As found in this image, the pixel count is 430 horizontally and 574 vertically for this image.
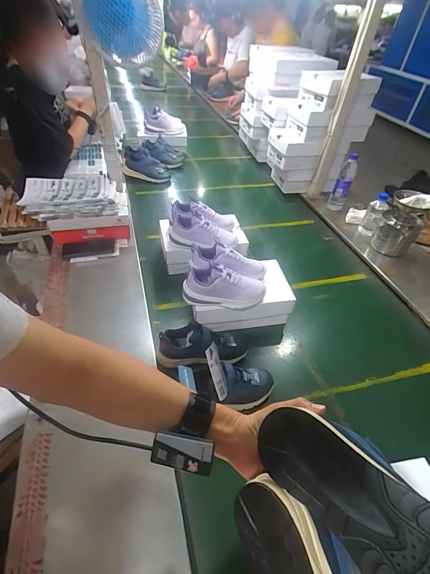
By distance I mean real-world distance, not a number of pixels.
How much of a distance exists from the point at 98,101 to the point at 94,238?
0.416 m

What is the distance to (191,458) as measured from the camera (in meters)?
0.326

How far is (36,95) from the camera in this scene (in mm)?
1199

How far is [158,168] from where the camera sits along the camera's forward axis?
1.446 metres

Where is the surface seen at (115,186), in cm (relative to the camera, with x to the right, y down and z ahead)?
(-34.5, -34.9, 103.7)

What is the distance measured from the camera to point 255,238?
4.445 ft

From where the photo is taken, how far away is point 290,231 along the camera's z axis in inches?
49.94

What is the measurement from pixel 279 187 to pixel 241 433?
126.5cm

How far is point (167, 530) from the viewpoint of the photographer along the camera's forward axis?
68.1 centimetres

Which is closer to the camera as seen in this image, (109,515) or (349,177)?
(109,515)

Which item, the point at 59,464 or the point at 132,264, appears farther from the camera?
the point at 132,264

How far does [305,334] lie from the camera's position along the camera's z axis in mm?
852

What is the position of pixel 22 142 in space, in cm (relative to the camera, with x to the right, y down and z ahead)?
(-83.5, -62.5, 129.4)

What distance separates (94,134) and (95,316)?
106.0 cm

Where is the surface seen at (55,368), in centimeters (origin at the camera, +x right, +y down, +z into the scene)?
(-18.2, 9.3, 34.0)

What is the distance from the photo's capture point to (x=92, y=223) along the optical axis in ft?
3.203

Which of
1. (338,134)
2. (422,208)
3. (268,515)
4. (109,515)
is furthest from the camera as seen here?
(338,134)

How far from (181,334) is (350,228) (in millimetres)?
860

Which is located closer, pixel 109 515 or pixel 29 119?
pixel 109 515

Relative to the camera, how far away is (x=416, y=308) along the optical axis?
0.886 metres

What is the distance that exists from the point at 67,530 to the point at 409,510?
77.0 centimetres

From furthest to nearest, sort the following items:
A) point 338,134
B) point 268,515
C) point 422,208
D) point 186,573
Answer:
point 338,134 → point 422,208 → point 186,573 → point 268,515

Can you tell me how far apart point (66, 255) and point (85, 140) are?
2.755 ft
